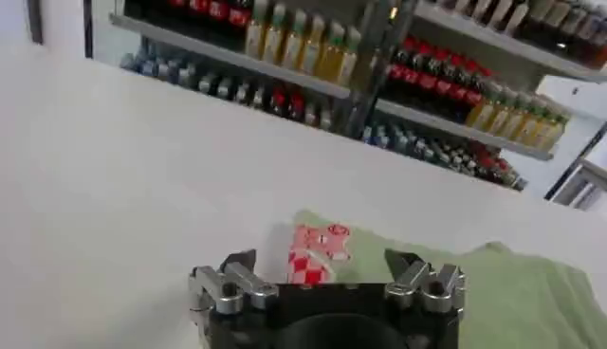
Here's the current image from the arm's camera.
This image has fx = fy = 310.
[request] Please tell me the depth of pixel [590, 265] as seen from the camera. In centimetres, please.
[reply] It's roughly 46.0 cm from the lens.
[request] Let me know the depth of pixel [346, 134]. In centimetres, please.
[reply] It's roughly 122.6 cm from the lens.
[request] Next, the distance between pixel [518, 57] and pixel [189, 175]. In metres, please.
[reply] Around 1.756 m, point to point.
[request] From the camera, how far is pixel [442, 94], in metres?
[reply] Approximately 1.252 m.
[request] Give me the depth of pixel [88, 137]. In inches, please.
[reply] 13.4 in, roughly.
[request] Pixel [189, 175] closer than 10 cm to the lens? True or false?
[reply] False.
